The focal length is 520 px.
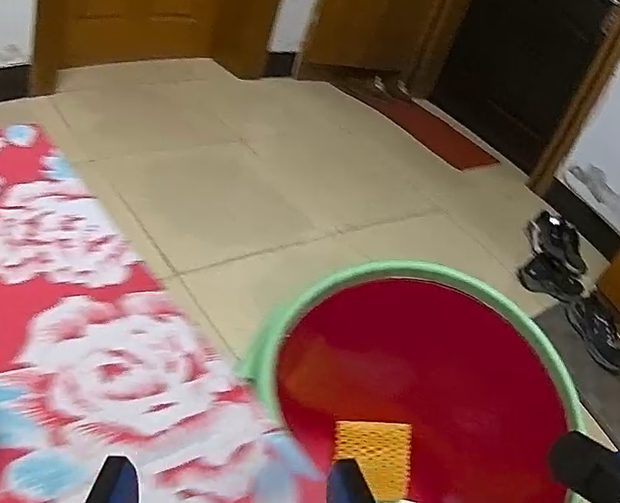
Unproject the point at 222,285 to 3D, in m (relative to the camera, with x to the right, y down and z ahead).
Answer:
(-0.189, 0.074, 1.106)

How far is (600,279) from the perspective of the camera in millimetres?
1590

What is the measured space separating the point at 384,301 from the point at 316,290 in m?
0.072

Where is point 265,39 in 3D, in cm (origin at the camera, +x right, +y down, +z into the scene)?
(-15.8, -89.6, 203.4)

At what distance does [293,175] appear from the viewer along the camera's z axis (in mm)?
1574

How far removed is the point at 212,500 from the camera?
7.45 inches

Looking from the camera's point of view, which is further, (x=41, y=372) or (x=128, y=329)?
(x=128, y=329)

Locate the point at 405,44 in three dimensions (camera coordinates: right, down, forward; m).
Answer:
(0.511, -1.079, 2.497)

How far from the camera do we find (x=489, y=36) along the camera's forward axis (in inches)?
94.32

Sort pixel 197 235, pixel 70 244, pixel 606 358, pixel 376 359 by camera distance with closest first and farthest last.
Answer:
pixel 70 244, pixel 376 359, pixel 197 235, pixel 606 358

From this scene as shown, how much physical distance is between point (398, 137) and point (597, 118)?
2.995 feet

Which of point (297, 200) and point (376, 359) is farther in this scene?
point (297, 200)

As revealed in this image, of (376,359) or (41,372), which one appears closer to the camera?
(41,372)

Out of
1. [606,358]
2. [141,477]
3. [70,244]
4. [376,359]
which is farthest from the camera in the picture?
[606,358]

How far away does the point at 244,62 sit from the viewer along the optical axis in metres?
2.089

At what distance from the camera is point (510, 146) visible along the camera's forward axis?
2.447 m

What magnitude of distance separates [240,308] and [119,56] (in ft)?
4.515

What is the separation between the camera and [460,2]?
2.395 m

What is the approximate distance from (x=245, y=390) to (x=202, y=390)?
2.1 cm

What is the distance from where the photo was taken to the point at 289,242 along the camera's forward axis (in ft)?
4.287

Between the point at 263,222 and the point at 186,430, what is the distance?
113.7 cm

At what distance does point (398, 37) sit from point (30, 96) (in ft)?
5.720

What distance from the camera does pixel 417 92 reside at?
8.802 feet
